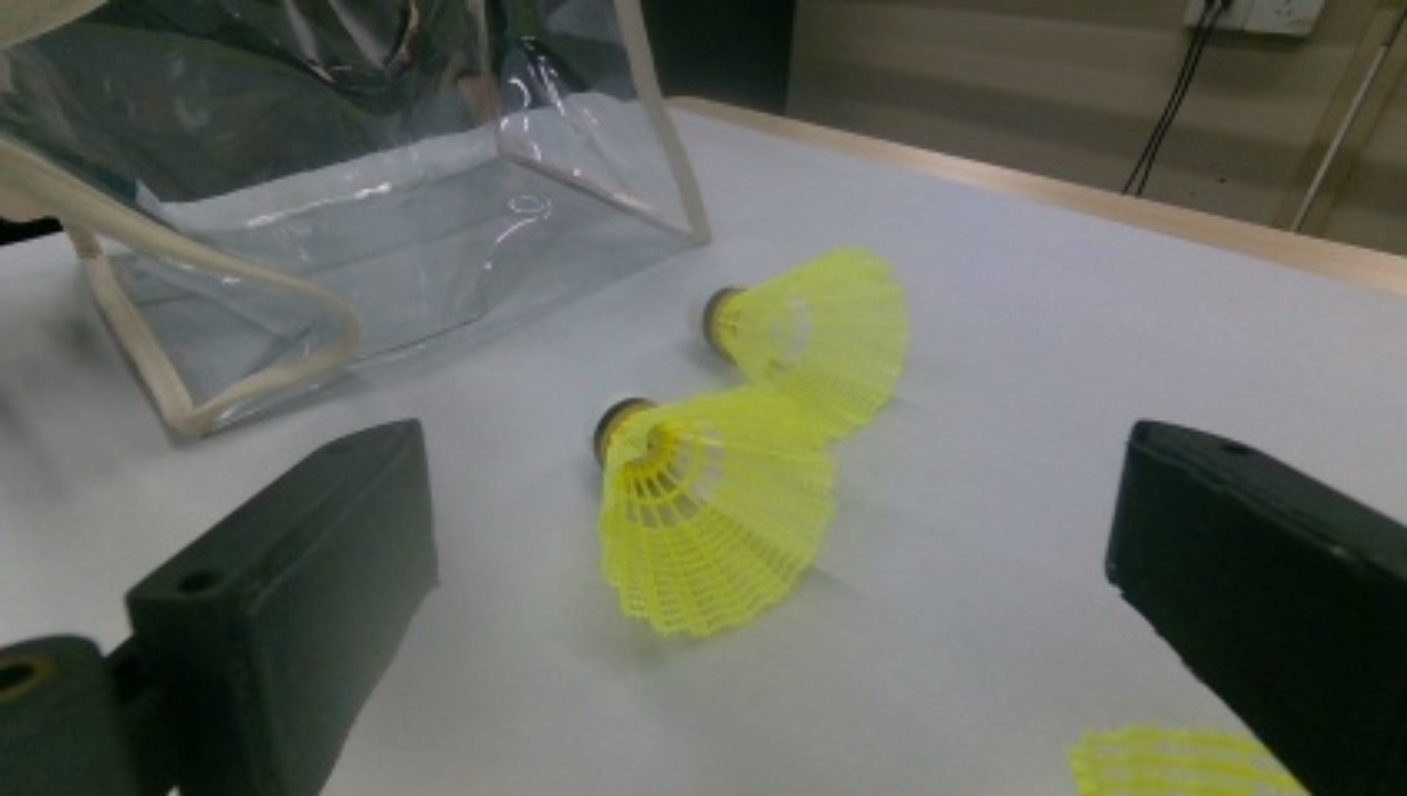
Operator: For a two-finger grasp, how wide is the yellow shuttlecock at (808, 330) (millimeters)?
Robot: about 59 millimeters
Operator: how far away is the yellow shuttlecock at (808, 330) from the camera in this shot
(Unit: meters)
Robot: about 0.263 meters
